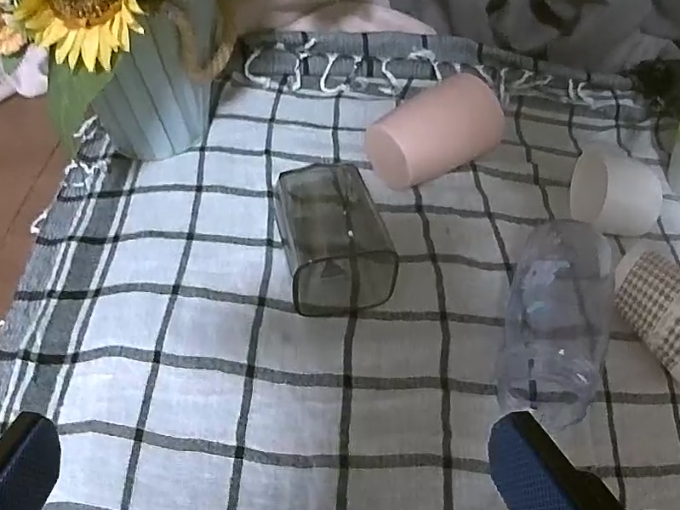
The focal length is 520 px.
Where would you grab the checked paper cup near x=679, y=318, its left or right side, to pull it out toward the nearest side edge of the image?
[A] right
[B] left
[A]
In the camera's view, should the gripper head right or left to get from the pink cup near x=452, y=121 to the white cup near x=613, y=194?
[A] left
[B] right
[B]
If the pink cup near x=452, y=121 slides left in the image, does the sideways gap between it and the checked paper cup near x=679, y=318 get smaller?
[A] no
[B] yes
[A]
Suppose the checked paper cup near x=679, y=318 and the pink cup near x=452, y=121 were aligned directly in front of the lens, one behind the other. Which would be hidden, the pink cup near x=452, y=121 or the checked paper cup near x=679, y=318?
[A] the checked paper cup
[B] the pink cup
[B]
